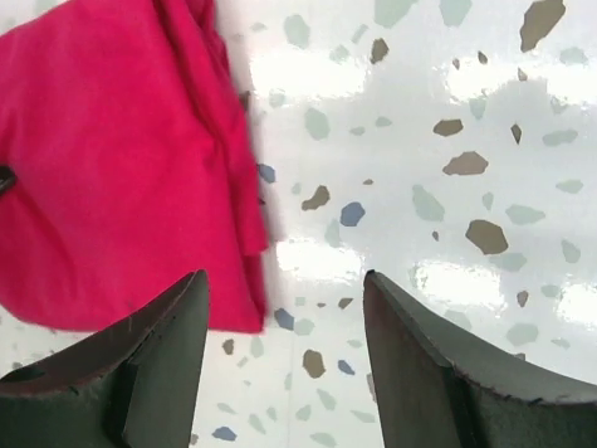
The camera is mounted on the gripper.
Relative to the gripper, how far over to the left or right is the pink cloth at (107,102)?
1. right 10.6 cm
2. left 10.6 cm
2
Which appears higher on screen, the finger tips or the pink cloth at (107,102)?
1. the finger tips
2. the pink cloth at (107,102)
2
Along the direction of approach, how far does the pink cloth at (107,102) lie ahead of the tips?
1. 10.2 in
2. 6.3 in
2
